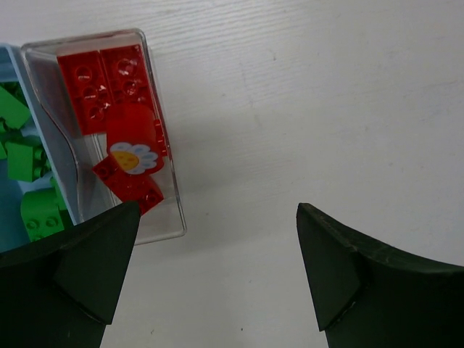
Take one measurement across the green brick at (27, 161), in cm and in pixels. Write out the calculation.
Actual size ≈ 3.7 cm
Opposite edges: (26, 137), (29, 181)
Size in pixels = √((29 − 26)² + (181 − 137)²) = 44 px
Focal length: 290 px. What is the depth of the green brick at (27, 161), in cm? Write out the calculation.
Distance from the camera = focal length × actual size / size in pixels = 290 × 3.7 / 44 = 24.4 cm
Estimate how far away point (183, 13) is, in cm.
24.4
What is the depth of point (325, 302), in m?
0.106
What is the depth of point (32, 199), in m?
0.248
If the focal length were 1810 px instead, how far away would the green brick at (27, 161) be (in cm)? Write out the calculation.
Distance from the camera = focal length × actual size / size in pixels = 1810 × 3.7 / 44 = 152.2 cm
